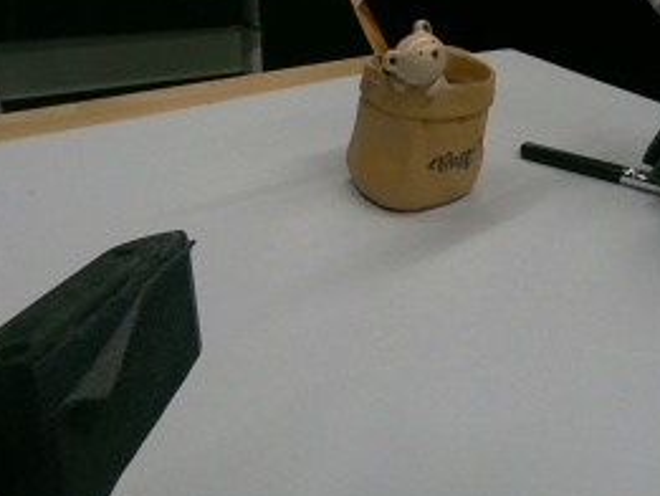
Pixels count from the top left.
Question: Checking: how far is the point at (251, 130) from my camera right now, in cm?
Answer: 41.5cm

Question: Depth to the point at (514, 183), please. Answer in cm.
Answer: 36.3cm

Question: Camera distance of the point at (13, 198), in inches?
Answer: 12.7in

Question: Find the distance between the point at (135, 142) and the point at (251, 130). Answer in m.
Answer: 0.080m

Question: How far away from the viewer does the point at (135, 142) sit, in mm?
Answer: 387mm

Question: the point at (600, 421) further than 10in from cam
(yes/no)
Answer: no

